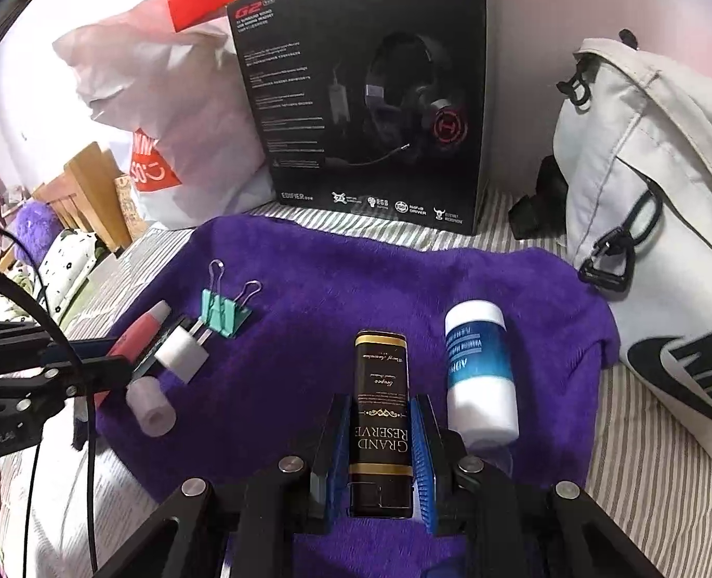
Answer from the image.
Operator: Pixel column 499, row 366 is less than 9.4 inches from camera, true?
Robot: yes
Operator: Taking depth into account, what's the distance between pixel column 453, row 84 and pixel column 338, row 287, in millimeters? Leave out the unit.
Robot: 170
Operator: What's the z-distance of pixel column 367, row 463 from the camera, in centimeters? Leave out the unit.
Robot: 9.8
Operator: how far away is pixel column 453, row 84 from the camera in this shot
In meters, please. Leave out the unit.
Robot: 0.179
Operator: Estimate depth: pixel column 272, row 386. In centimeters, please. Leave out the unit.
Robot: 19.3
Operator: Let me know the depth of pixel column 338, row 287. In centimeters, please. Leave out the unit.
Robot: 23.7
